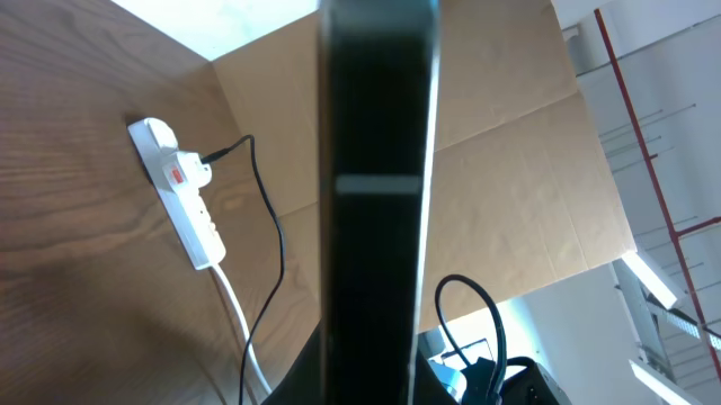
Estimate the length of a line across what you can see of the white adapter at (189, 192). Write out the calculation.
True span ~ 20.4 cm
Edge pixels: (153, 118), (222, 258)
Apparent span = sqrt((222 - 153)**2 + (258 - 118)**2) = 156 px
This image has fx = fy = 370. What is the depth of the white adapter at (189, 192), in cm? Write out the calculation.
Distance from the camera = focal length * true span / apparent span = 370 * 20.4 / 156 = 48.4 cm
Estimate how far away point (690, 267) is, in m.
2.82
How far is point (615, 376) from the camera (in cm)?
340.6
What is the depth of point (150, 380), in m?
0.34
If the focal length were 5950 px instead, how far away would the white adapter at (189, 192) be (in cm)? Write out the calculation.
Distance from the camera = focal length * true span / apparent span = 5950 * 20.4 / 156 = 778.1 cm
